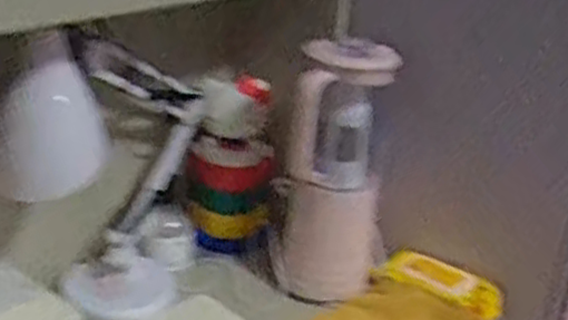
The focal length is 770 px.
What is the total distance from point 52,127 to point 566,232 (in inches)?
27.79

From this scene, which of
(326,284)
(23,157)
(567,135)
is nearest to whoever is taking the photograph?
(23,157)

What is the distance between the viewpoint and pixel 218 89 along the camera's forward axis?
45.49 inches

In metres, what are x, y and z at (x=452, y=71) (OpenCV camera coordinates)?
(0.246, -0.129, 1.123)

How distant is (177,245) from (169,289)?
94 millimetres

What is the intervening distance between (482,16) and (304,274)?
0.43 m

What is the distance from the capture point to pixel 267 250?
3.807ft

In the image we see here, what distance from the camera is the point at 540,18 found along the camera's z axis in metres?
0.93

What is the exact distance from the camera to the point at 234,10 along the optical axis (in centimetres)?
109.6

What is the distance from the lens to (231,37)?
3.673ft

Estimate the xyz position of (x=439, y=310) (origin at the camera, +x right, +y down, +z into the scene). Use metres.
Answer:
(0.208, 0.202, 1.030)

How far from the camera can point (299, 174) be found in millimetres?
1027

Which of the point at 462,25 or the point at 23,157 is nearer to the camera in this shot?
the point at 23,157

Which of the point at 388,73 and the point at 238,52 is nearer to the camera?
the point at 388,73

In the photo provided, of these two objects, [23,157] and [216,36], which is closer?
[23,157]

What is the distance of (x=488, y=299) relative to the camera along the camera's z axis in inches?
41.40

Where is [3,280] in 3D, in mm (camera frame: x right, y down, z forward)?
(-315, 136, 883)

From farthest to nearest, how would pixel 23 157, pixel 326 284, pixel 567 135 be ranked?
pixel 326 284, pixel 567 135, pixel 23 157

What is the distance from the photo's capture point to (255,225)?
117.3 centimetres

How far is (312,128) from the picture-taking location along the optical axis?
98.8 centimetres

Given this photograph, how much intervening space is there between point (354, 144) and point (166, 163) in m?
0.28

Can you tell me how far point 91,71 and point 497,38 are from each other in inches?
20.32

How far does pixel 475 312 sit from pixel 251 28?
50.3 centimetres
